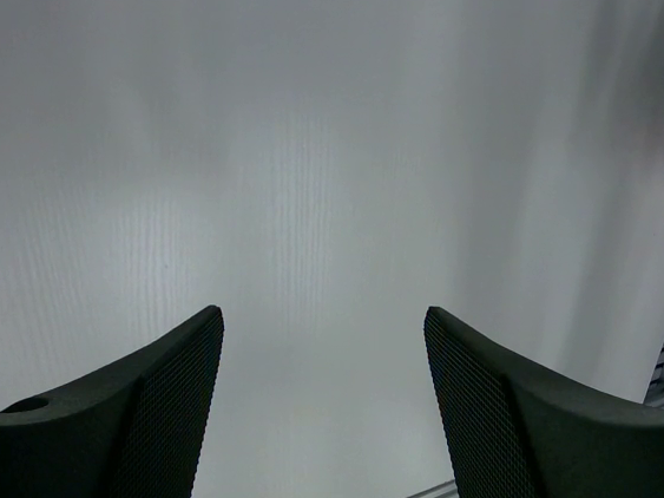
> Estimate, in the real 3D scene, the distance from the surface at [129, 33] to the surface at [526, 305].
17 inches.
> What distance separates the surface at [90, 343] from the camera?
12 inches.
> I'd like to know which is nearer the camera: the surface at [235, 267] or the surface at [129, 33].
The surface at [129, 33].
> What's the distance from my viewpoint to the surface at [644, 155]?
20 inches.
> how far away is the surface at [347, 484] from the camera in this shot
18 inches.
